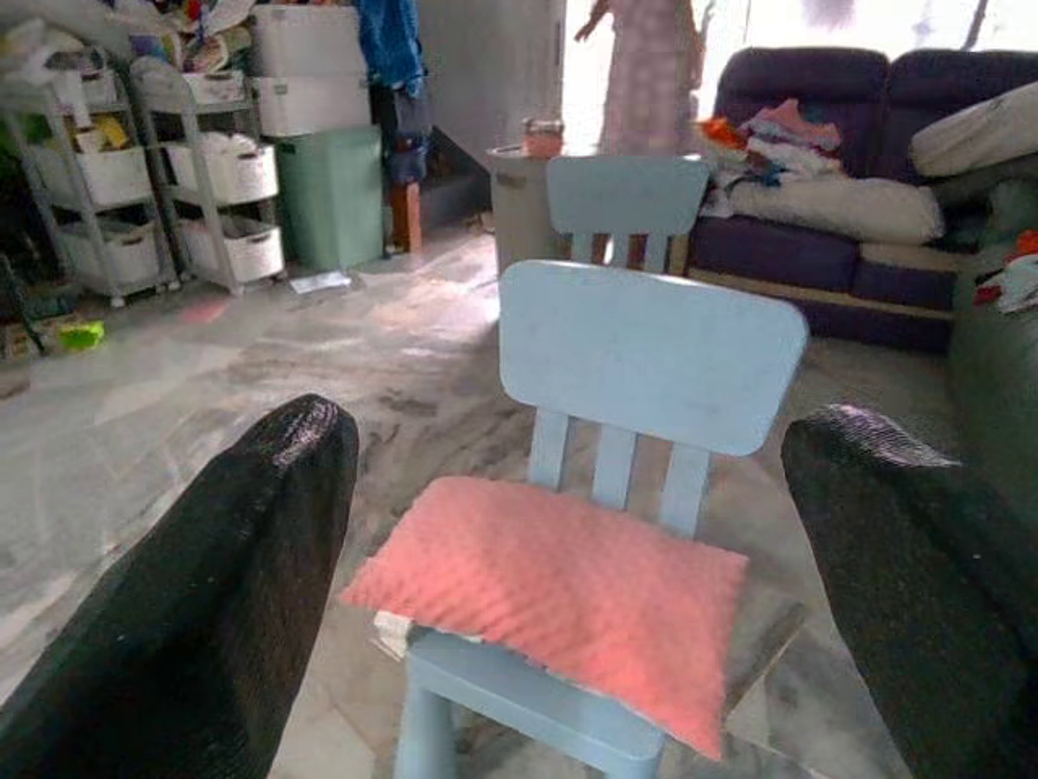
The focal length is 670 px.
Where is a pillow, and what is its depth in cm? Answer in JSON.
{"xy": [618, 604], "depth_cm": 67.9}
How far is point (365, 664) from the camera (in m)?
1.043
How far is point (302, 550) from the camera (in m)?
0.078
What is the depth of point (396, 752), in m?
0.921
